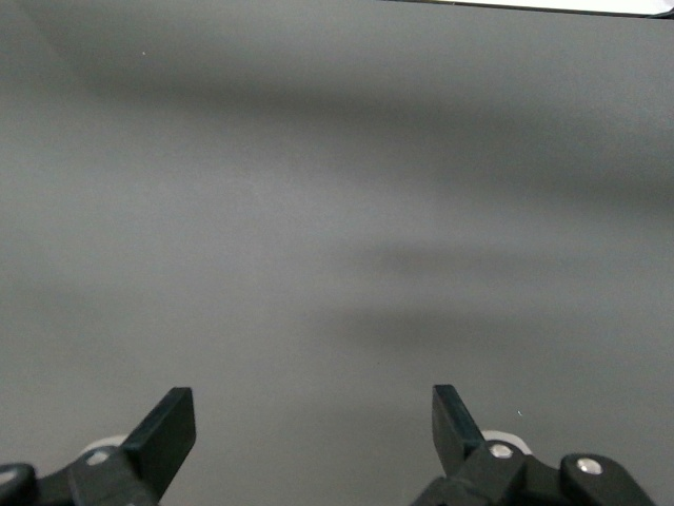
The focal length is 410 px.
Query: How far is point (384, 149) from where the picture was taken?
a. 468 mm b. 147 mm c. 262 mm d. 834 mm
Result: a
Query: Between point (580, 241) and point (306, 166), what's the distance?
a. 174 mm b. 334 mm
Result: b
Query: Roughly how far is point (209, 146) from point (384, 149) in the actual scene?
a. 204 mm b. 95 mm c. 44 mm d. 21 mm
Result: a
Query: What's the range from the camera to point (306, 166)?
a. 128 mm b. 911 mm c. 474 mm d. 246 mm
Result: c
Query: how far away is point (650, 98) from point (432, 226)
a. 128 mm b. 276 mm c. 188 mm
Result: b
Query: how far away is point (650, 98) from the camera in this shot
a. 450 mm b. 793 mm
Result: a
